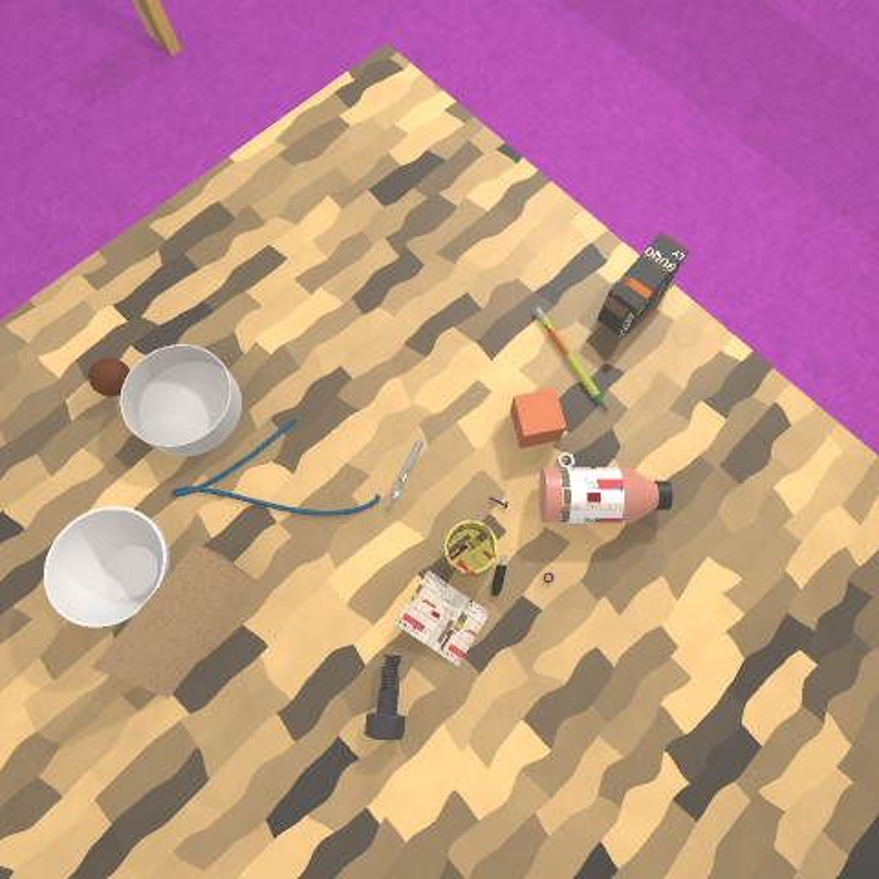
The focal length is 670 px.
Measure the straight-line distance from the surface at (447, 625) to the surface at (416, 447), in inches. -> 7.2
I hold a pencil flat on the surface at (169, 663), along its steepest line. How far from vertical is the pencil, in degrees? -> 35
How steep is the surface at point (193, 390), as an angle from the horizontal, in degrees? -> 0
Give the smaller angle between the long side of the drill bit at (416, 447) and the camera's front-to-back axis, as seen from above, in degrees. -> 27
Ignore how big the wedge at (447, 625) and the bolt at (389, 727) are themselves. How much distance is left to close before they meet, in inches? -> 0.8
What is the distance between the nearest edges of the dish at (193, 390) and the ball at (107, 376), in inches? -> 0.3
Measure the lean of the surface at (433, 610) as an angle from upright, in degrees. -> 75
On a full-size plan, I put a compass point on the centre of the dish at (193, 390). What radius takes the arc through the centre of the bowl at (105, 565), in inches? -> 7.0
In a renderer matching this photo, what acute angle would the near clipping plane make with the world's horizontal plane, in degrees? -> 17
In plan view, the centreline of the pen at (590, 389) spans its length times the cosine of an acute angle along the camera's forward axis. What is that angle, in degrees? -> 27
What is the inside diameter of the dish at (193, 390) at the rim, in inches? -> 4.3
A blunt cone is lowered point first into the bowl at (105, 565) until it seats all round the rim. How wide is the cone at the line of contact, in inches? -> 4.1
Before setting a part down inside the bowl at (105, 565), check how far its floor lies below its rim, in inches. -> 2.1
